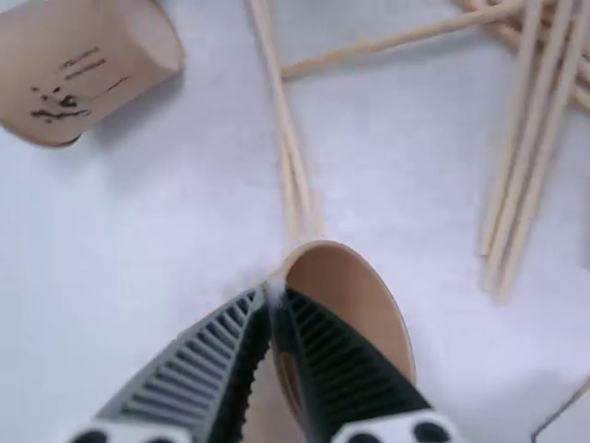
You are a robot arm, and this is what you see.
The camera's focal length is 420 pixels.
Operator: Is pixel (13, 369) or is pixel (454, 25) the farther one from the camera?
Robot: Pixel (13, 369)
Operator: i need the depth for pixel (403, 182)
Robot: Approx. 0.202 m
Operator: Depth estimate for pixel (525, 134), please.
Robot: Approx. 0.179 m
Operator: What depth does the camera see pixel (69, 60) at?
Robot: Approx. 0.194 m
Operator: What is the depth value of pixel (76, 55)?
Robot: Approx. 0.193 m
Operator: Based on this photo, what's the distance between pixel (454, 25) and pixel (501, 140)?
Robot: Approx. 0.054 m
